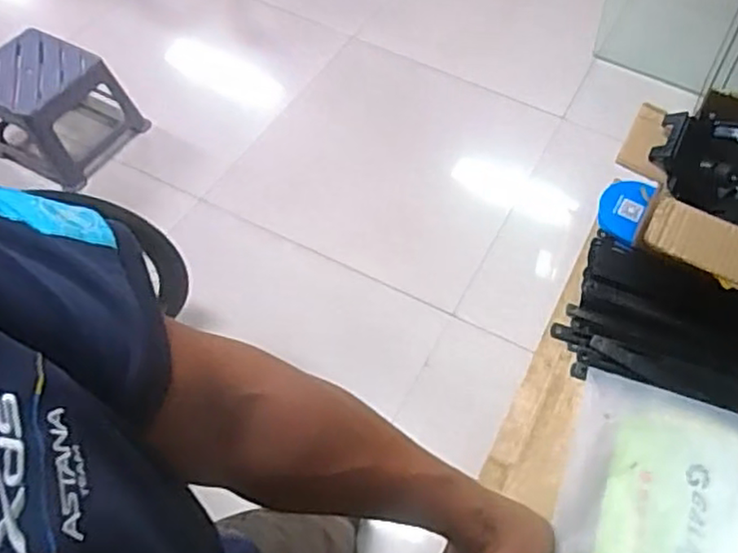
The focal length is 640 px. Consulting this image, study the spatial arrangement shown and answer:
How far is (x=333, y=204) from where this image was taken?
1.815 m

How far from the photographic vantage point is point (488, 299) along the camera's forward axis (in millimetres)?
1628

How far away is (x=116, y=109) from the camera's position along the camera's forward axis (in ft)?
6.172

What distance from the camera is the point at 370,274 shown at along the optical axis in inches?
66.72

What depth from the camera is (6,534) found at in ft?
0.798

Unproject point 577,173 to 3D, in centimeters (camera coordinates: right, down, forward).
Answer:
(62.6, -30.8, 182.6)

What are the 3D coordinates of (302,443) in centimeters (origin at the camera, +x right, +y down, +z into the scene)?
(-3.5, 9.9, 41.9)

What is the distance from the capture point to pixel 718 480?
575 mm

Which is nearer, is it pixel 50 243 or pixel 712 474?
pixel 50 243

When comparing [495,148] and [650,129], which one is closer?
[650,129]

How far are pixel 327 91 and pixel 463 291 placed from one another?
80.9cm

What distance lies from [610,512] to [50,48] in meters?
1.709

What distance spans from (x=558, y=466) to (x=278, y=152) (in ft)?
4.822

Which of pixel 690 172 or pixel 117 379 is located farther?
pixel 690 172

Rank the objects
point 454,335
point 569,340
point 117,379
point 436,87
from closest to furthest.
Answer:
point 117,379 → point 569,340 → point 454,335 → point 436,87

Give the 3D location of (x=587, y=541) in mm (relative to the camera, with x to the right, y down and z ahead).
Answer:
(200, 238, 579)

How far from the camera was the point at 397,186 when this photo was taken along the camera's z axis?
6.208ft

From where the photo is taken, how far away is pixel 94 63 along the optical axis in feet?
5.625

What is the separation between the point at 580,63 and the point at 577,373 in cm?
153.8

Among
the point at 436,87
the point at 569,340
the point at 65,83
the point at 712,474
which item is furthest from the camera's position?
the point at 436,87

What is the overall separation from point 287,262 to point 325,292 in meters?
0.133

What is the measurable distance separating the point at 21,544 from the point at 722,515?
55.4cm

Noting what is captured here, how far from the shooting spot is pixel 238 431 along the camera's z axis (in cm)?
40.5
